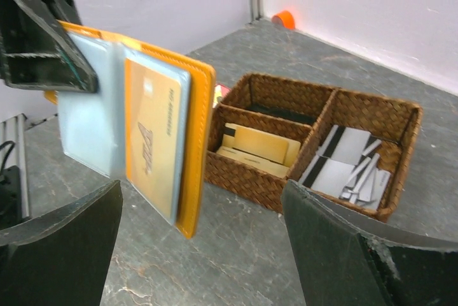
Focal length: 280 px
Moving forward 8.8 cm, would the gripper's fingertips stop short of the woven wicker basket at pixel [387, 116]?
yes
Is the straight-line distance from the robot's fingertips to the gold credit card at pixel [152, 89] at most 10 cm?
yes
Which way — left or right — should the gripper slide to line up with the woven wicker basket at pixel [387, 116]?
right
